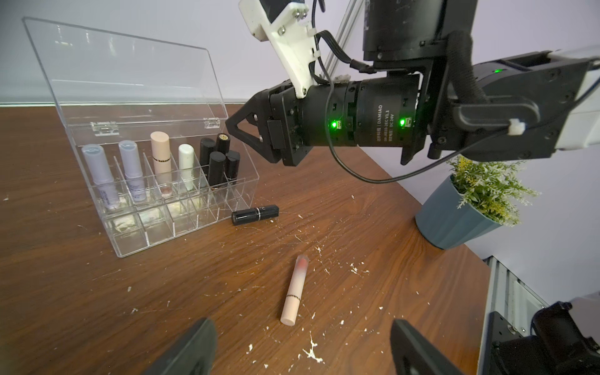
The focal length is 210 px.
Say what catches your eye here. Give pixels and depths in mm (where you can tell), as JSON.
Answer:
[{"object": "clear acrylic grid organizer", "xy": [140, 233]}, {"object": "potted plant", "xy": [454, 214], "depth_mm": 424}, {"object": "pale pink lipstick tube", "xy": [294, 292], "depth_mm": 275}]

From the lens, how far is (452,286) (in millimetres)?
430

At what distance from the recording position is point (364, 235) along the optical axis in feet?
1.392

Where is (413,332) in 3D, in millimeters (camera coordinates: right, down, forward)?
(44, 46, 81)

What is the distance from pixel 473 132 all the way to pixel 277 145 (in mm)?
160

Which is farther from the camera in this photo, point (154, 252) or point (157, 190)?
point (157, 190)

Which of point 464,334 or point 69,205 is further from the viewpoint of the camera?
point 464,334

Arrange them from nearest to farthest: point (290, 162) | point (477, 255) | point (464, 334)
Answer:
point (290, 162) → point (464, 334) → point (477, 255)

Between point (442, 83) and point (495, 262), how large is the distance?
1.982 feet

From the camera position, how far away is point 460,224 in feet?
1.386

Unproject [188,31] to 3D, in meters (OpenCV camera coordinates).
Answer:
(-0.220, -0.319, 0.417)

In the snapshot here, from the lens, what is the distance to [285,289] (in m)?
0.293

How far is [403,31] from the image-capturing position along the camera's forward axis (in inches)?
5.55

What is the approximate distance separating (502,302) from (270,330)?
51.9 cm

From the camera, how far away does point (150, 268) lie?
24.7 cm

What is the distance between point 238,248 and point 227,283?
5.0 centimetres

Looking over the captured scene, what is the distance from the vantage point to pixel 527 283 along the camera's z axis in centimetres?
51.9

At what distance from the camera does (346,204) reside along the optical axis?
0.463m
